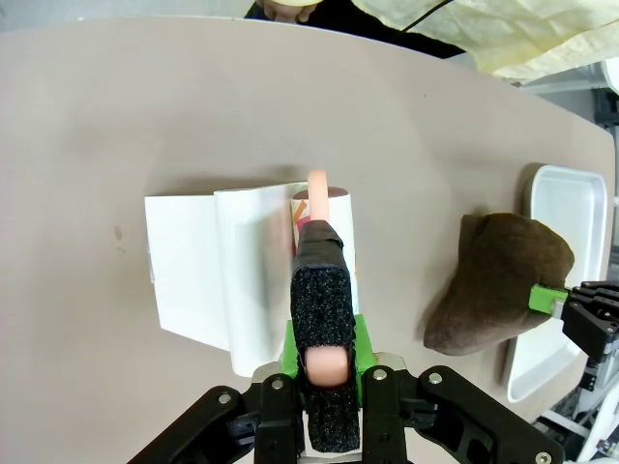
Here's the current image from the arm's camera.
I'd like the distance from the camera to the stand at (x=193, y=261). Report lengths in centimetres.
21.5
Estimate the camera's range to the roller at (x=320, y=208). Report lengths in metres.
0.180
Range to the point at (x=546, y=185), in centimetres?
43.0
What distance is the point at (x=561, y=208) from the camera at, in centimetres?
45.9
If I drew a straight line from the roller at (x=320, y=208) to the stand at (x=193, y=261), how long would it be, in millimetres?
92
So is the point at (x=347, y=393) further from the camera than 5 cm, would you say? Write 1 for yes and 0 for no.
1
